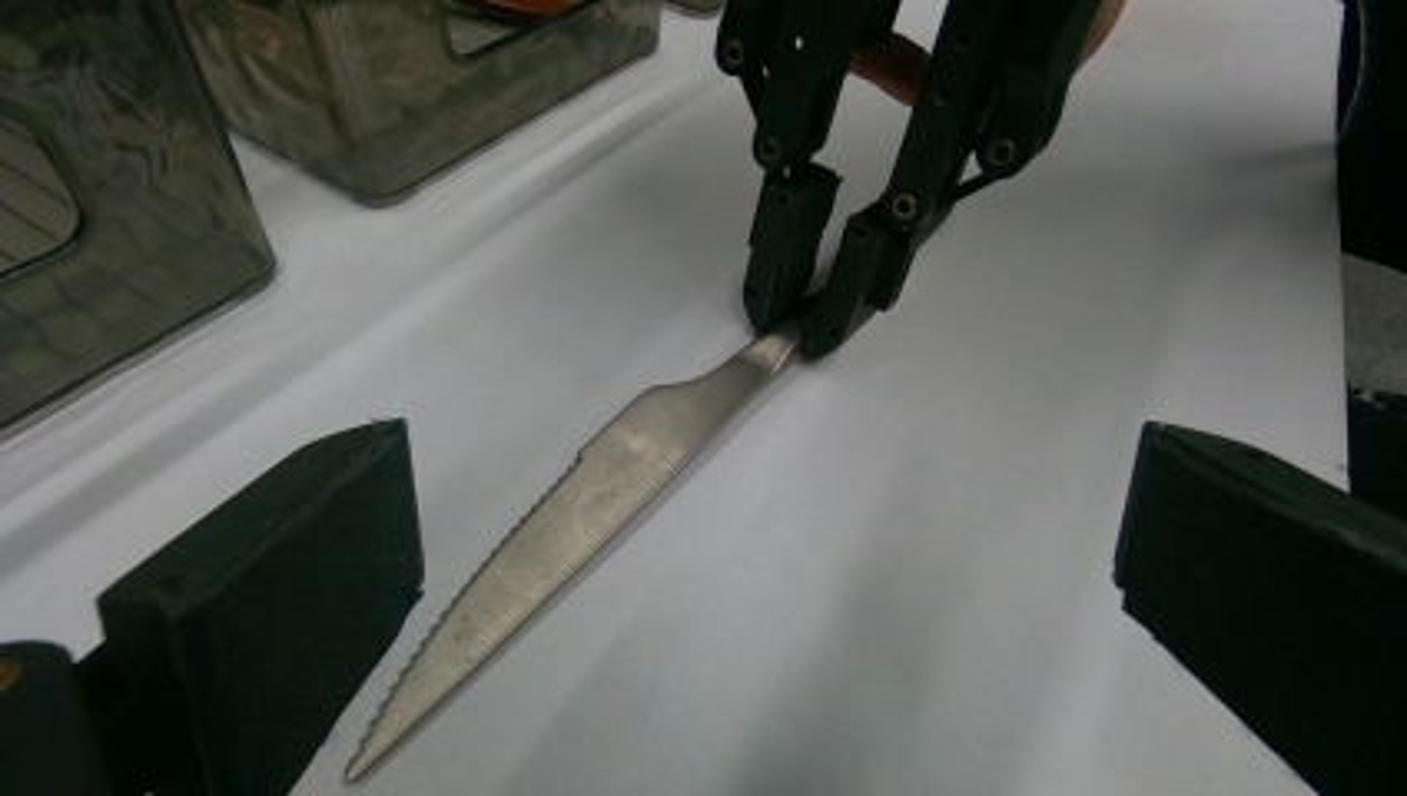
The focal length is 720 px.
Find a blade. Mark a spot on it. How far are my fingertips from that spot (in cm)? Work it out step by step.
Where the fingertips would meet: pixel (769, 439), depth: about 11.2 cm
Blade: pixel (575, 512), depth: about 15.4 cm
Ahead = object depth - fingertip depth = 15.4 - 11.2 = 4.2 cm
Right of the fingertips: about -3.7 cm
Down from the fingertips: about 1.8 cm
Distance = sqrt(ahead^2 + right^2 + down^2) = sqrt(4.2^2 + (-3.7)^2 + 1.8^2) = 5.9 cm
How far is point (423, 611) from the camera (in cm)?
13.7
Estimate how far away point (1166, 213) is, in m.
0.258
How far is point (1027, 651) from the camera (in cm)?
14.4
